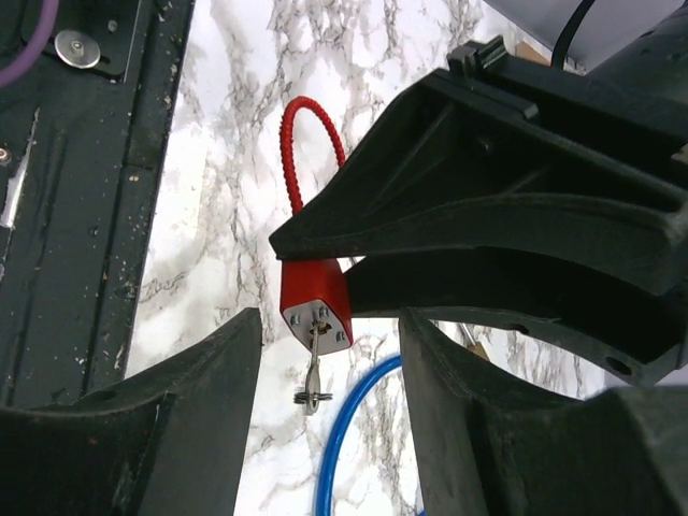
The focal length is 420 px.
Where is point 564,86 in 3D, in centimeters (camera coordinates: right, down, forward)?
(6.1, -4.8, 11.6)

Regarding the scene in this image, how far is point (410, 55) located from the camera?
53.4 cm

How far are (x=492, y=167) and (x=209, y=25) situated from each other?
37.0 centimetres

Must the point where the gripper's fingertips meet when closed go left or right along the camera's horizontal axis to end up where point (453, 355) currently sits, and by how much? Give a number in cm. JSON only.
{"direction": "right", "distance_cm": 3.0}

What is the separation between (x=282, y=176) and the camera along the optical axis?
1.356ft

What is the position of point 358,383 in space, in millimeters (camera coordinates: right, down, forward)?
(12, 125, 428)

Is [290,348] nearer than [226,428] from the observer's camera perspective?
No

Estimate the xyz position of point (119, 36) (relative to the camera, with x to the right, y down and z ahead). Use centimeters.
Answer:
(-18.7, -18.5, 34.3)

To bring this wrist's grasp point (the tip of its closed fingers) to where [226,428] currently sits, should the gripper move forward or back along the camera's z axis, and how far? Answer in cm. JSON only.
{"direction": "back", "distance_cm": 4.7}

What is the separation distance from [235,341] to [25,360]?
0.266 m

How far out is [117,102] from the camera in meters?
0.342

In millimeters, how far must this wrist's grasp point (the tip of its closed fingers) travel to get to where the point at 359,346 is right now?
298

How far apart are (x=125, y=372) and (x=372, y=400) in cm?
23.6

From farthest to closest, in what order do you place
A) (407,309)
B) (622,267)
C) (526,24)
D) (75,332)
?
(526,24)
(75,332)
(407,309)
(622,267)

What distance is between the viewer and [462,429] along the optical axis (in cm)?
6.8

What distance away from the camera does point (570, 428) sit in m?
0.041

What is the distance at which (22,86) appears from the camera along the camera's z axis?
30.3cm

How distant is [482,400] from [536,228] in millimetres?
53

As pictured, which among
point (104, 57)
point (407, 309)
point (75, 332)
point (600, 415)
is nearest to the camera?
point (600, 415)

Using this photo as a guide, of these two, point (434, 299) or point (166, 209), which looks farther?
point (166, 209)

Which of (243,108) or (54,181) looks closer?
(54,181)

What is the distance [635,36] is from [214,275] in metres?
0.867

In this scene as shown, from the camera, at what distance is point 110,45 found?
338mm

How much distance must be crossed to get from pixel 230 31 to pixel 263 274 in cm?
23.6

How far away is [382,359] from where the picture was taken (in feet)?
1.480

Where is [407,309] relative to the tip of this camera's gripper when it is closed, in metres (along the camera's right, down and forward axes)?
(0.026, -0.004, -0.013)

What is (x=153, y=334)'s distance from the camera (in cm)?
33.3
